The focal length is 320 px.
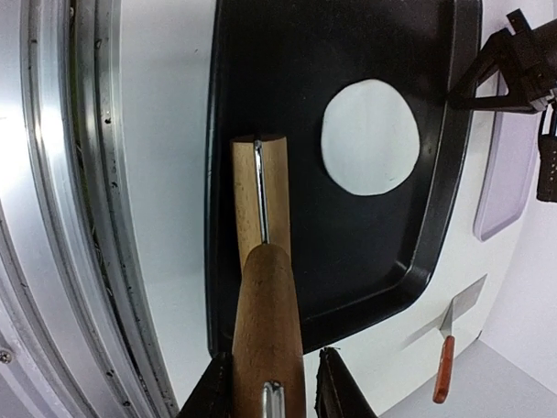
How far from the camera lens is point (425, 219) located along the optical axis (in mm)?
298

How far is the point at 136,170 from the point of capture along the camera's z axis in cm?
15.1

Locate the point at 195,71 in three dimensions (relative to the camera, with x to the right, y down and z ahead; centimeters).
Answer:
(-4.3, -7.0, 14.8)

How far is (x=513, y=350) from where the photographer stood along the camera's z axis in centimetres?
58.9

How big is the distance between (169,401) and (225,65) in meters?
0.26

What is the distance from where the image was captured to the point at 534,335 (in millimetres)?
537

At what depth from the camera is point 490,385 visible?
55.0 centimetres

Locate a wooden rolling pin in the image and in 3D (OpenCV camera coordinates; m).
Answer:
[264, 260], at (-0.006, 0.023, 0.136)

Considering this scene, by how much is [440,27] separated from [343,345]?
1.061 ft

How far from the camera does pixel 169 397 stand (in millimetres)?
220

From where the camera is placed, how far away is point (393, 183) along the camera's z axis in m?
0.25

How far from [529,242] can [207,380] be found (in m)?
0.74

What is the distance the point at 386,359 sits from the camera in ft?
1.25

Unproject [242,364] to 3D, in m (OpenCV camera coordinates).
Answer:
(-0.010, 0.045, 0.084)

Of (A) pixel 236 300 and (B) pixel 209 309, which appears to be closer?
(B) pixel 209 309

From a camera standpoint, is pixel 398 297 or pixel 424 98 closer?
pixel 424 98

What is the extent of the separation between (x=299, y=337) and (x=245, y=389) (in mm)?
28

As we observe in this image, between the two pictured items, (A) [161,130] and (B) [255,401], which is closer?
(B) [255,401]
